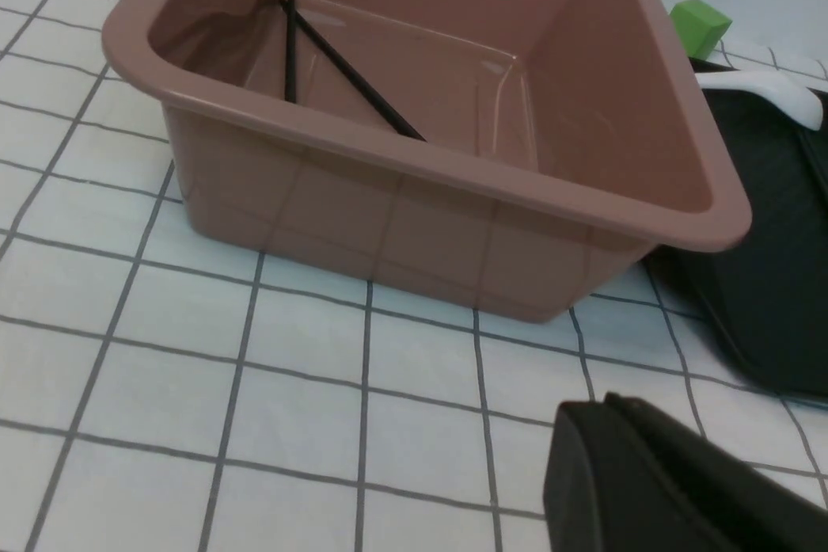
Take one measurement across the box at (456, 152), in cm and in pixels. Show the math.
Physical size ≈ 20.8 cm
Edges: (172, 152), (727, 152)
Size in pixels = 727 − 172 = 555 px
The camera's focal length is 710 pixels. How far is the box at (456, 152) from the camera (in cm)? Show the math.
Distance from the camera = focal length × physical size / size in pixels = 710 × 20.8 / 555 = 26.6 cm
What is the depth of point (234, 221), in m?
0.282
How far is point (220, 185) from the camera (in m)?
0.264
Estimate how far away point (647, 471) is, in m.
0.094
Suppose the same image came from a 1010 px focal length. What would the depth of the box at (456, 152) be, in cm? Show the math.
Distance from the camera = focal length × physical size / size in pixels = 1010 × 20.8 / 555 = 37.9 cm
